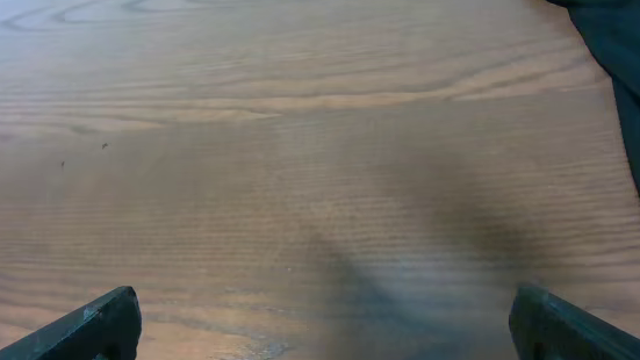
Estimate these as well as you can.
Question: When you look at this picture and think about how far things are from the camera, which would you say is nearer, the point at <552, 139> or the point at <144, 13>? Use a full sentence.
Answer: The point at <552, 139> and the point at <144, 13> differ in depth, and the closer of them is the point at <552, 139>.

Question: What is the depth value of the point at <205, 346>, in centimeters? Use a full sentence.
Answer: The distance between the lens and the point at <205, 346> is 20.9 cm.

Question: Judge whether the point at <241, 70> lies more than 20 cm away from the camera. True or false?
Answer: True

